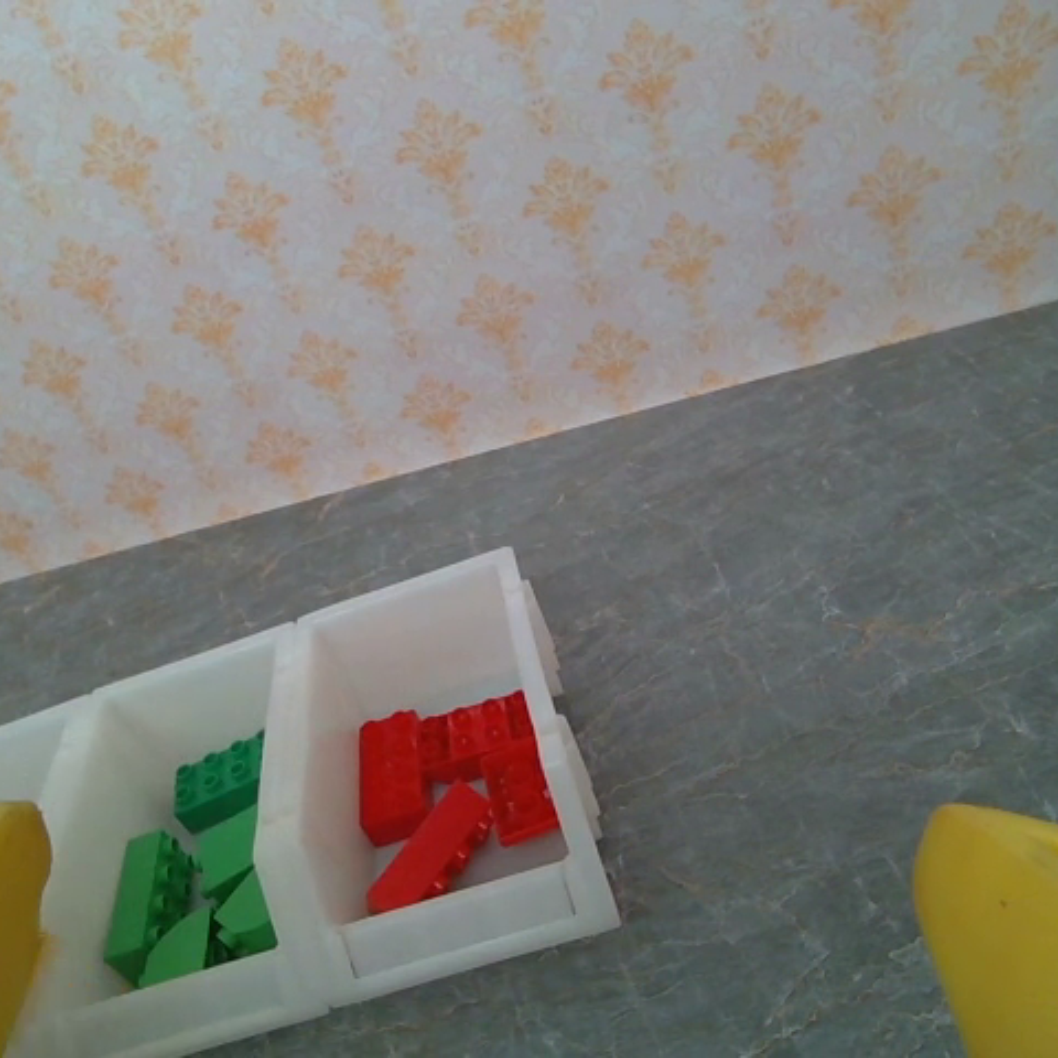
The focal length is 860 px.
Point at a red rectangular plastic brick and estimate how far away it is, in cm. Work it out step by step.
Location: (422, 871)
Endpoints: (410, 840), (455, 876)
Size in the image = √((455 − 410)² + (876 − 840)²) = 58 px
Physical size ≈ 2.5 cm
Depth = focal length × physical size ÷ size in the image = 860 × 2.5 ÷ 58 = 37.1 cm
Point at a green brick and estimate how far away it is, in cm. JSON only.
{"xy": [153, 887], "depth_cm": 40.4}
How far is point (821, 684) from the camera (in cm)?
41.0
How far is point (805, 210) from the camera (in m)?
0.59
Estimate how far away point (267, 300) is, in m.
0.65
